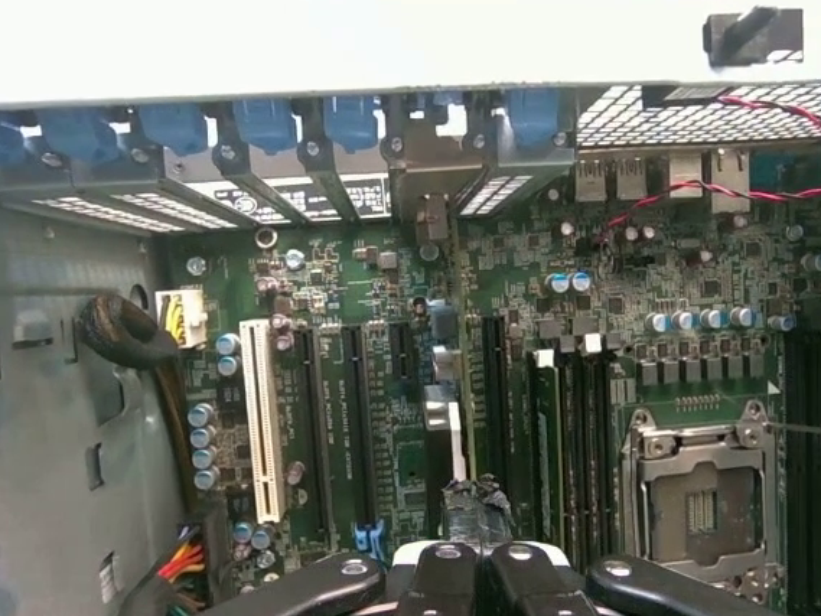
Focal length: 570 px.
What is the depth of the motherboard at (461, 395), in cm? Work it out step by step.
Real size ≈ 27.4 cm
Edge pixels: (190, 402), (787, 387)
Size in pixels = √((787 - 190)² + (402 - 387)²) = 597 px
Depth = focal length × real size / size in pixels = 570 × 27.4 / 597 = 26.2 cm
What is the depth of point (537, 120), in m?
0.131
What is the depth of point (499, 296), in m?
0.254
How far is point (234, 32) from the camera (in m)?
0.096
